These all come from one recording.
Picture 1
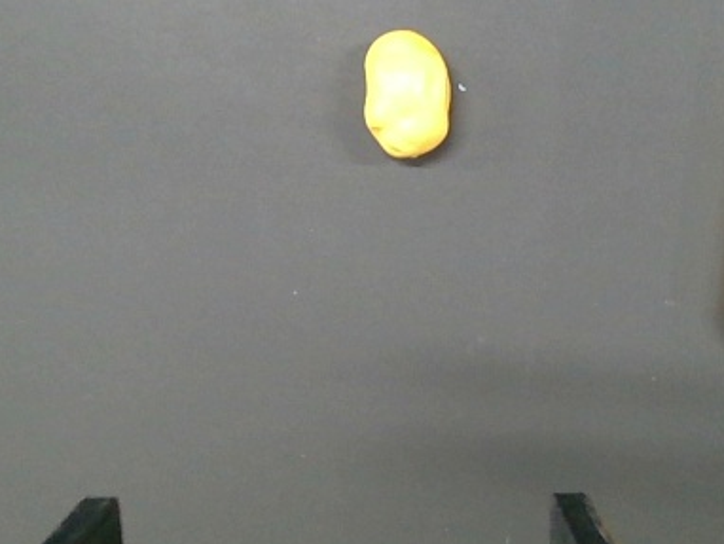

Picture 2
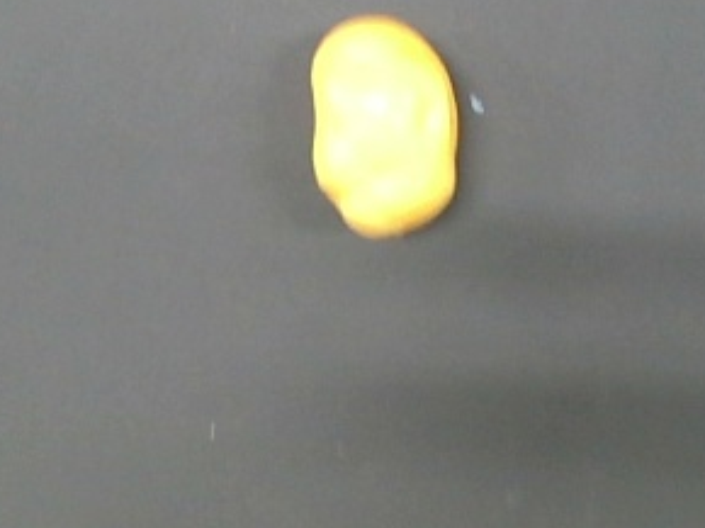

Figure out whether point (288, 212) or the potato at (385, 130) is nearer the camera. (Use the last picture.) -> The potato at (385, 130)
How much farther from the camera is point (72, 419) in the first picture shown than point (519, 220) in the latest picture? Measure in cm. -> 20.5 centimeters
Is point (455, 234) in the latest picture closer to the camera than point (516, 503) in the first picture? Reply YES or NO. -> YES
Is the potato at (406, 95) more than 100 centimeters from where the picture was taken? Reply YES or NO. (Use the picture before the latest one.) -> NO
